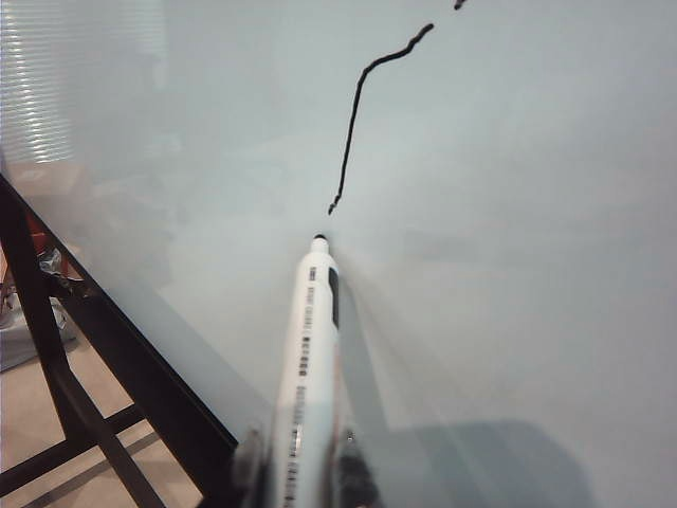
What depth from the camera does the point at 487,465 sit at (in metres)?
0.170

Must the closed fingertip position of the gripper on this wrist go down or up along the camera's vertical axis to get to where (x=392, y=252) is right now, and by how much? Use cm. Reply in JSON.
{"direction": "up", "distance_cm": 3.7}

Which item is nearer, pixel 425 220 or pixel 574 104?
pixel 574 104

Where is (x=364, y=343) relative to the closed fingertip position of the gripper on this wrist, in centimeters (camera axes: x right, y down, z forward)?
(1.7, 0.1, 10.3)

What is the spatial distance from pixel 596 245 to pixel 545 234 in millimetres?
13

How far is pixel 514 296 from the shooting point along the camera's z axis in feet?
0.460

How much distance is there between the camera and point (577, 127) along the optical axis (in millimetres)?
114

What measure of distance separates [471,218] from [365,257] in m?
0.051

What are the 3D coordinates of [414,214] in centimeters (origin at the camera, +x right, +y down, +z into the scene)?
(2.3, -1.3, 15.8)

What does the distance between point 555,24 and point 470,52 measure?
0.022 m

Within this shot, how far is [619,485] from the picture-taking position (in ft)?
0.445

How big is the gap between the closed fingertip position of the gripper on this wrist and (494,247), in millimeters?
78

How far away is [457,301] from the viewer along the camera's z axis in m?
0.156

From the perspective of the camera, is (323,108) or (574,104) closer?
(574,104)

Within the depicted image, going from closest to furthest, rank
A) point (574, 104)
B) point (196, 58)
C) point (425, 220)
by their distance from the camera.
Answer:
point (574, 104) < point (425, 220) < point (196, 58)

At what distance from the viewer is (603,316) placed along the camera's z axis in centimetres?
12.4

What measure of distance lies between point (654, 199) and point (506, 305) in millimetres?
50

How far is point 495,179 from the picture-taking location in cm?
13.2

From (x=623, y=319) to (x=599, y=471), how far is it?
50 mm

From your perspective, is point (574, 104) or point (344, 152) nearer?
point (574, 104)

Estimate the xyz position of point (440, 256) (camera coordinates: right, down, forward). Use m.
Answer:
(0.031, 0.001, 0.155)

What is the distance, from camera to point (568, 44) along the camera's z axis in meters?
0.109

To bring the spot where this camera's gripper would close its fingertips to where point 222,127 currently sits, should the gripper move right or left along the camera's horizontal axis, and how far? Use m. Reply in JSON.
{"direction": "left", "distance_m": 0.049}

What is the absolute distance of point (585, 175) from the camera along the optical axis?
4.55 inches

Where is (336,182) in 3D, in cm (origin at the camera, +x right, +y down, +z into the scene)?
(-0.3, -2.6, 18.0)

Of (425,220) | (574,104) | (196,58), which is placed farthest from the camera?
(196,58)

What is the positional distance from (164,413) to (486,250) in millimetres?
334
